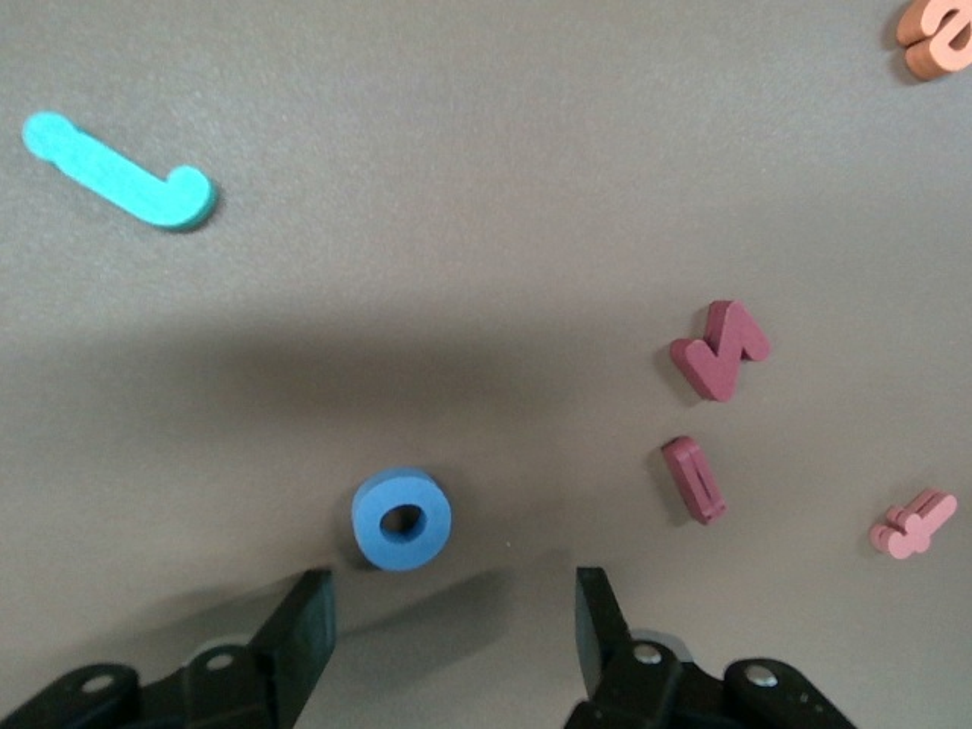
### Say the depth of the pink letter. Measure in centimeters. No need to be exact.
21 centimeters

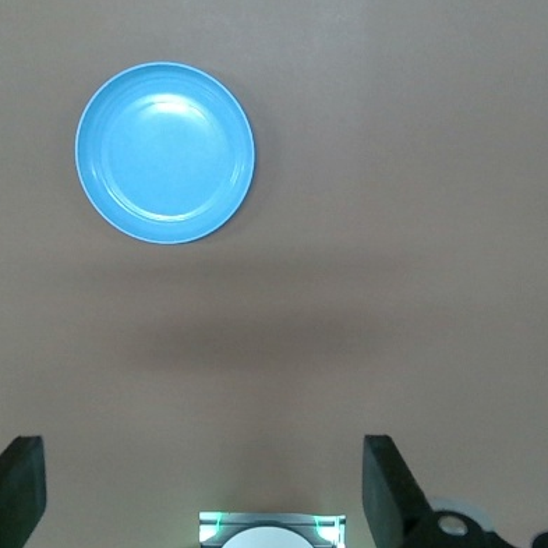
### Say the depth of the blue plate. Measure in centimeters. No need to be exact.
61 centimeters

